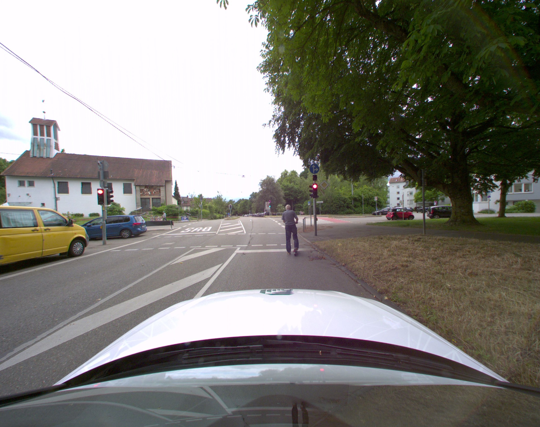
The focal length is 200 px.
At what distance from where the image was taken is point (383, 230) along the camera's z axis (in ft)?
40.6

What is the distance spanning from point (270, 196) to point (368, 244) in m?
44.2

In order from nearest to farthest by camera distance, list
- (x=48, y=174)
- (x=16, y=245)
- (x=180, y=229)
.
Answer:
1. (x=16, y=245)
2. (x=180, y=229)
3. (x=48, y=174)

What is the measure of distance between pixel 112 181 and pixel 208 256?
151ft

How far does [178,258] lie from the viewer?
6.89 m

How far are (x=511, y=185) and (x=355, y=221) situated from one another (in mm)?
12322

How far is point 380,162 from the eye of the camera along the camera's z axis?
15605 mm

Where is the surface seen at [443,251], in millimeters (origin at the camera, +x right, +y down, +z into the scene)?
(4300, 991, 5120)

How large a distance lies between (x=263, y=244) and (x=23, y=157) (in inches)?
2205

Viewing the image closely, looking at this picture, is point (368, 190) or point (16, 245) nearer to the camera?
point (16, 245)

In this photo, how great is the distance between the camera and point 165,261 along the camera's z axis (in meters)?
6.46

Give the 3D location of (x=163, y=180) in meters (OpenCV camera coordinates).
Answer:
(-24.03, -6.72, 43.84)

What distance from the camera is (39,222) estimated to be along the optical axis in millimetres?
6633

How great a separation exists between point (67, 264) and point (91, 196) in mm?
43782

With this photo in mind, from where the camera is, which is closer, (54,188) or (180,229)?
(180,229)

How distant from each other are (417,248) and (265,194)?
4784 cm

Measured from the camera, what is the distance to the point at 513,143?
31.1 feet

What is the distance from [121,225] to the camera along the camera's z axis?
13.7m

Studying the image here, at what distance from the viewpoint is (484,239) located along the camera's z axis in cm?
679

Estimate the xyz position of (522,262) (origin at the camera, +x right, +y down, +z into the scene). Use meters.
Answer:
(4.80, 0.96, 3.90)

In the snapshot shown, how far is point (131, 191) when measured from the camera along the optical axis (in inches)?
1665

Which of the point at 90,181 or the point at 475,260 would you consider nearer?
the point at 475,260

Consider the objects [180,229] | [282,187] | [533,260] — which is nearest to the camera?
[533,260]
